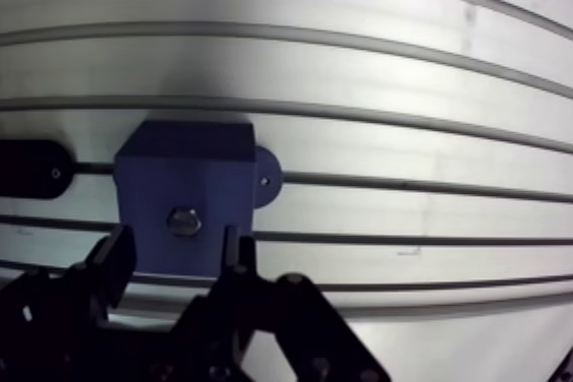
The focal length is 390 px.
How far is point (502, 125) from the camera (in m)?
0.256
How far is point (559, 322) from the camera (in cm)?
35.4
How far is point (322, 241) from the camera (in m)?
0.305
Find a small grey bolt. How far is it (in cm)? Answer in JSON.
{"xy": [184, 223], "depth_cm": 20.9}
